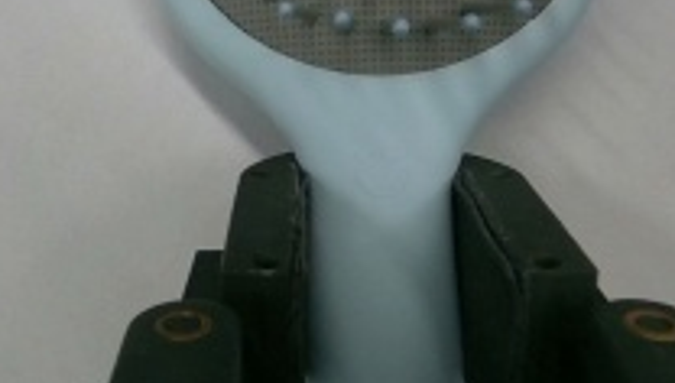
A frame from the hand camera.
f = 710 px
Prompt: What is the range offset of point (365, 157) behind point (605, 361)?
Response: 0.024 metres

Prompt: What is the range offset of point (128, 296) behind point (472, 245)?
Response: 0.027 metres

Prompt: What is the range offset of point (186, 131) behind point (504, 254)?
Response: 0.040 metres

